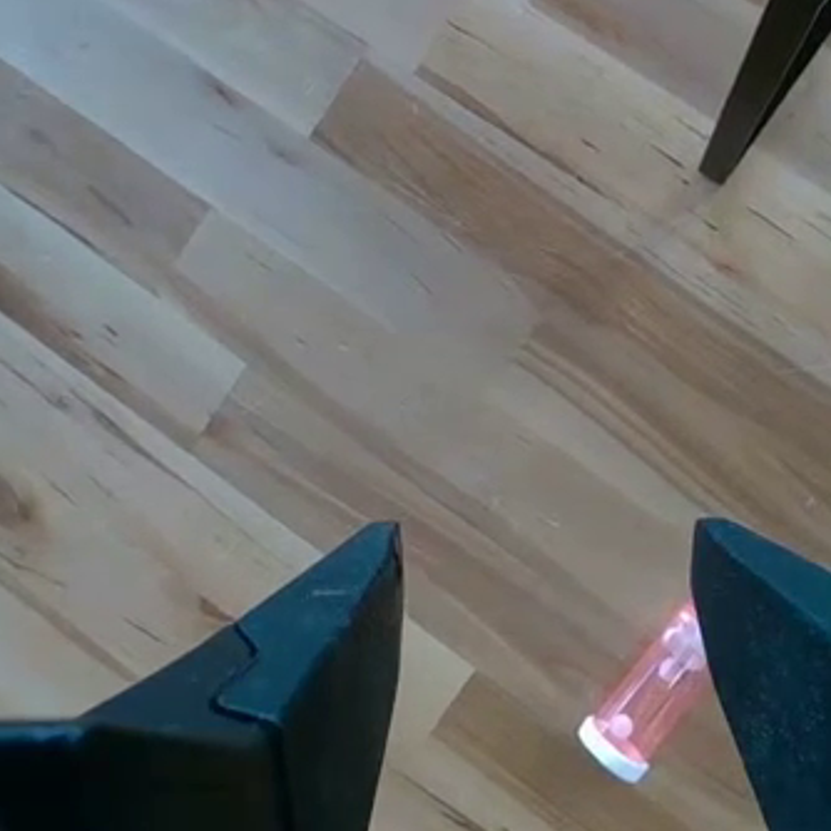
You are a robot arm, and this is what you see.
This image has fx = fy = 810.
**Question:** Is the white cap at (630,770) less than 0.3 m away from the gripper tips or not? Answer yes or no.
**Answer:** yes

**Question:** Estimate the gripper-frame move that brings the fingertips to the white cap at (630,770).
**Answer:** right by 0.042 m, down by 0.168 m and forward by 0.132 m

